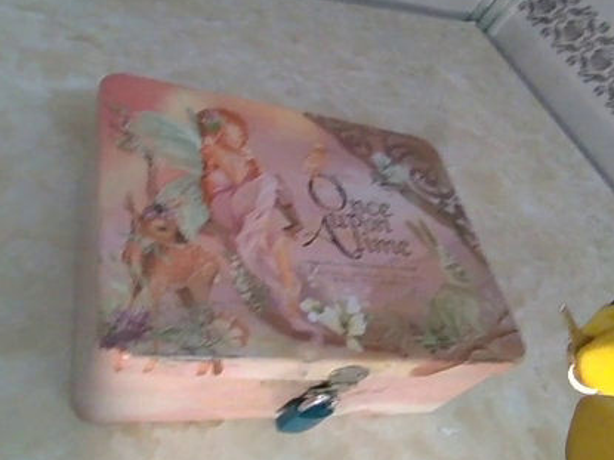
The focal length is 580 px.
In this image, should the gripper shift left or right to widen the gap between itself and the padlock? left
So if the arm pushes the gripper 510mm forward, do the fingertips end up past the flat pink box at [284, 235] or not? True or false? True.
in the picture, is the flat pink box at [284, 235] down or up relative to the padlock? up
